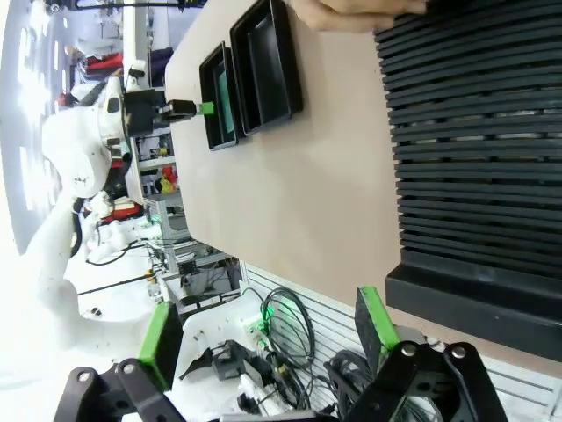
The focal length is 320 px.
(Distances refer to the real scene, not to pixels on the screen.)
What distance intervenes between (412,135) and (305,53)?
7.89 inches

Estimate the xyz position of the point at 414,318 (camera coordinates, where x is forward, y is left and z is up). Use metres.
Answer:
(0.313, -0.143, -0.109)

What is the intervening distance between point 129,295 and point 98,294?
329mm

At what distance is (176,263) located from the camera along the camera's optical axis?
8.356 feet

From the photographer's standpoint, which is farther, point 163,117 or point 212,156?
point 212,156

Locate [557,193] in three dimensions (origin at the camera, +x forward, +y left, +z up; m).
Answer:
(0.156, -0.183, 0.016)

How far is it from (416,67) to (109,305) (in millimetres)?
2872

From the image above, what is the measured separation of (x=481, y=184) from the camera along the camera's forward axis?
20.7 cm

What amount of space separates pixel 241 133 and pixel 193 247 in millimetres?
2333

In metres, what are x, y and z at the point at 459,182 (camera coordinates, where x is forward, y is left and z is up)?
(0.223, -0.139, 0.027)

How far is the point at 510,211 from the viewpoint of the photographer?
0.620ft

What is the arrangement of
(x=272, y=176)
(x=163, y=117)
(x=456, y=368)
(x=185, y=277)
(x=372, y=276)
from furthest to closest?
(x=185, y=277) > (x=163, y=117) > (x=272, y=176) > (x=372, y=276) > (x=456, y=368)

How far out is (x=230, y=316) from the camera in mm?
944

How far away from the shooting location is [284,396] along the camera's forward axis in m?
1.006

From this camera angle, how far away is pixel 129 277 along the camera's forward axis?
2.736m

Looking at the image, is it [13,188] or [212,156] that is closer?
[212,156]

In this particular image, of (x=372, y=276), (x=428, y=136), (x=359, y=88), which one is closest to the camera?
(x=428, y=136)

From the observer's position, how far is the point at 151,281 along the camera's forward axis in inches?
103.75

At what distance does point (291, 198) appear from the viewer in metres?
0.472

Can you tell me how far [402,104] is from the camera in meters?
0.251

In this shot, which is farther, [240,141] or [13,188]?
[13,188]

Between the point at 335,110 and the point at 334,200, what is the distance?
0.360ft

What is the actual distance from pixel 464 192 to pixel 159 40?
191.41 inches
